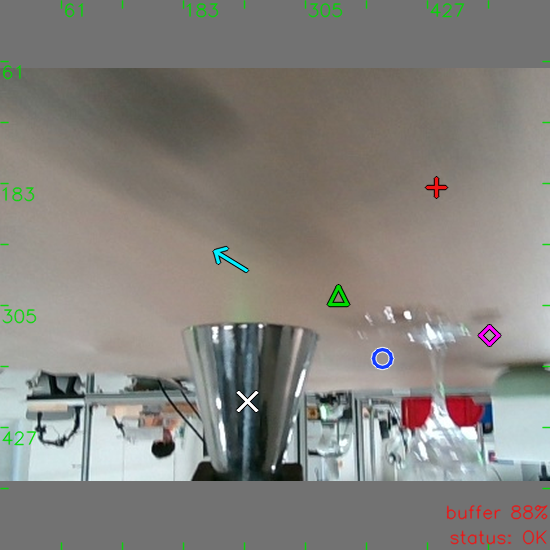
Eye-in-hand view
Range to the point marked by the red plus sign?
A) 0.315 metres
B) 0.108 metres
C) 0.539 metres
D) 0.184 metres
D) 0.184 metres
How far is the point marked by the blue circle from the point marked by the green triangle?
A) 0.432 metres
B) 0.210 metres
A) 0.432 metres
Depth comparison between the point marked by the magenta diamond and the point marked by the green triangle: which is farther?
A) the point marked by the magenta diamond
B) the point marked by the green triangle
A) the point marked by the magenta diamond
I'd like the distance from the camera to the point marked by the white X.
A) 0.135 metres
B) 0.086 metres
A) 0.135 metres
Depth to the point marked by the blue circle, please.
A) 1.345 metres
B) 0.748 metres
B) 0.748 metres
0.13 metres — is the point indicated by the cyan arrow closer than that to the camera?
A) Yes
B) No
B) No
